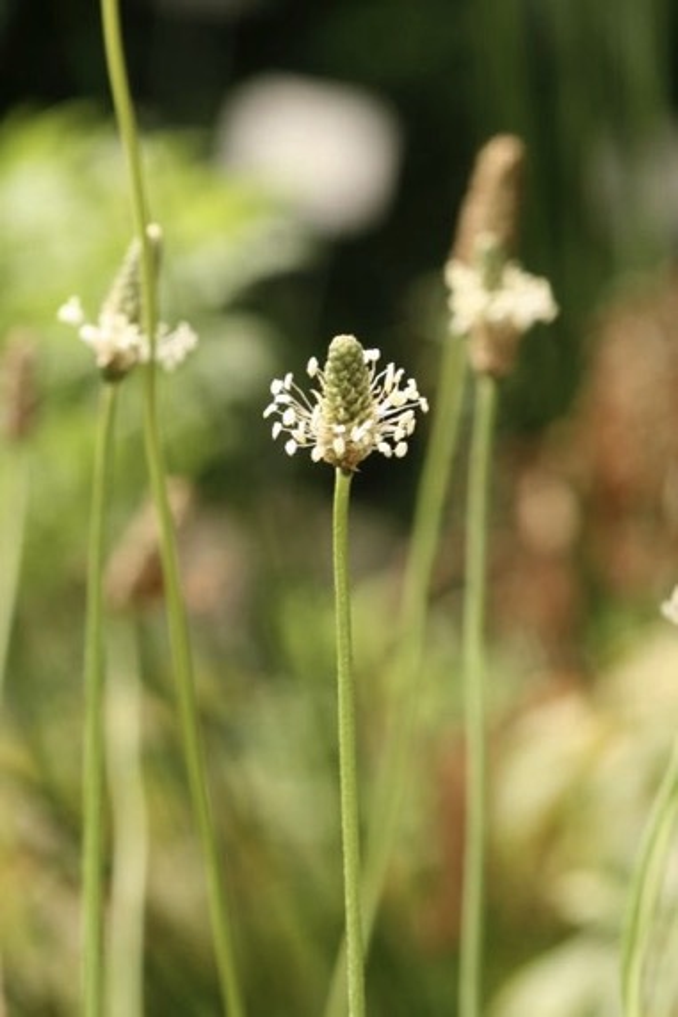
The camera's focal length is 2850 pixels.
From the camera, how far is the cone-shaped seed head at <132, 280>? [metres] About 0.349 m
